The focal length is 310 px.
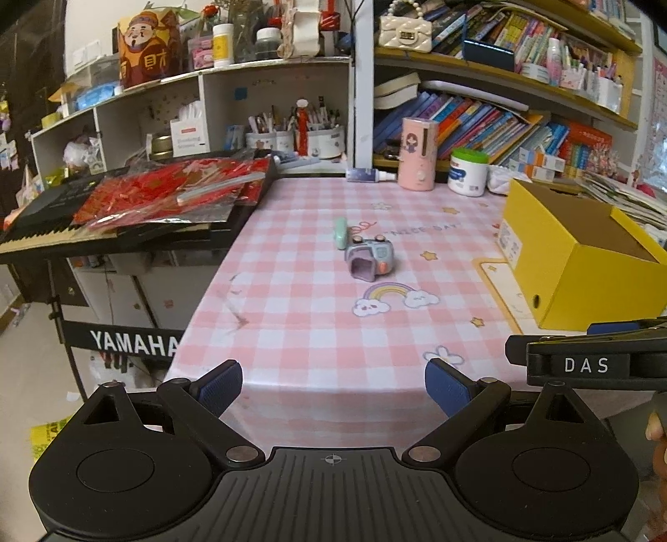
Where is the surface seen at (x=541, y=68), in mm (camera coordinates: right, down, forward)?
(539, -570, 522)

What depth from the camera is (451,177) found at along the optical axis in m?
0.67

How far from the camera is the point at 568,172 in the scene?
78.1cm

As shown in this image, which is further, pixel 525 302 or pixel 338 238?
pixel 338 238

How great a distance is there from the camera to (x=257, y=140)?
2.729 ft

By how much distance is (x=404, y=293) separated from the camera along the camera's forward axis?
370 mm

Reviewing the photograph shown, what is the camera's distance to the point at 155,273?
1.00 metres

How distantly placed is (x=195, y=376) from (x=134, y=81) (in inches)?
32.89

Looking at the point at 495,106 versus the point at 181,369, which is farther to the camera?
the point at 495,106

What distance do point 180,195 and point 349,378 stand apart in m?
0.42

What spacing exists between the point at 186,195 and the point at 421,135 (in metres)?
0.48

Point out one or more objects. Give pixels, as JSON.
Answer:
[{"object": "keyboard", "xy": [37, 237]}]

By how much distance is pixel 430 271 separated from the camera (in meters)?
0.41

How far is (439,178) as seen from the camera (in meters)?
0.74

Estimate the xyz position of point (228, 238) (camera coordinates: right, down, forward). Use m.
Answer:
(-0.181, -0.084, 0.506)

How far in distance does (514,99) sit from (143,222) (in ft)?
3.26

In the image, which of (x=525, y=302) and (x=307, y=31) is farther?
(x=307, y=31)

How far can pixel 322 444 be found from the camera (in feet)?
1.01
